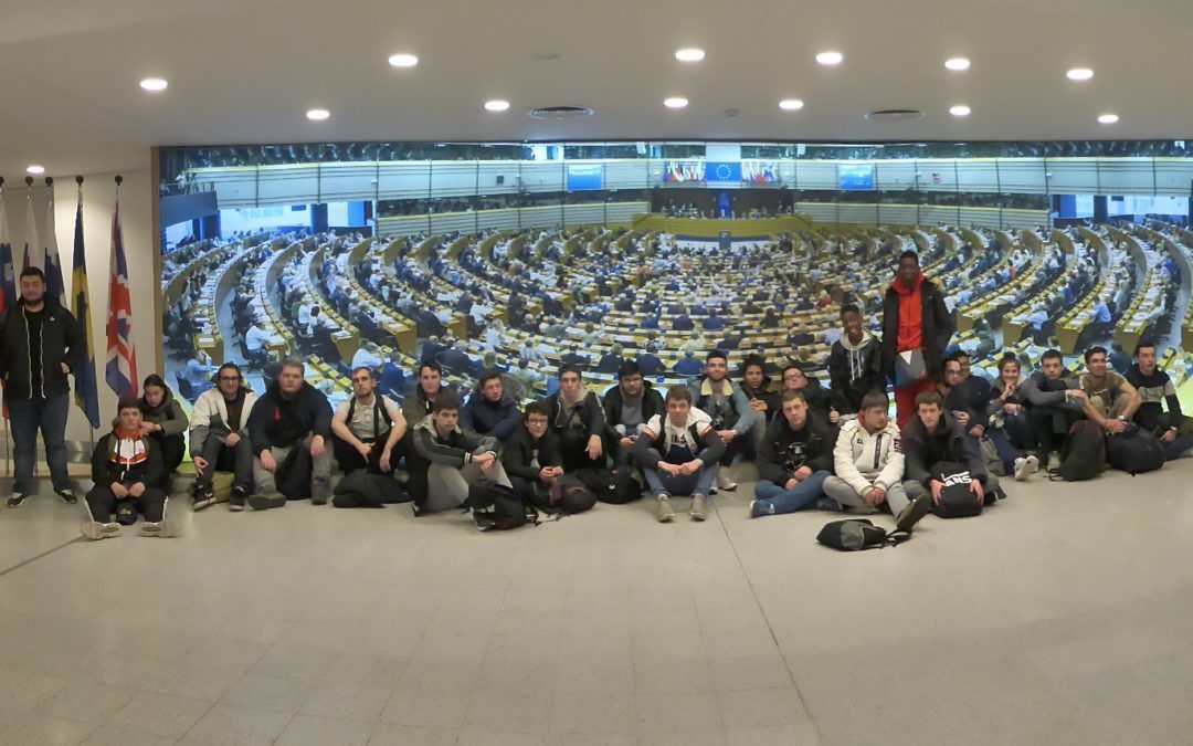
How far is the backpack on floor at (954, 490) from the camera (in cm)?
740.2
